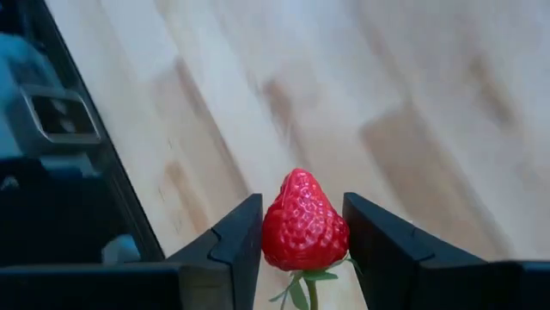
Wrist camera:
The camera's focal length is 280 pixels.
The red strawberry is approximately 26 millimeters in width.
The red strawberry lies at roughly 84 millimeters from the camera.
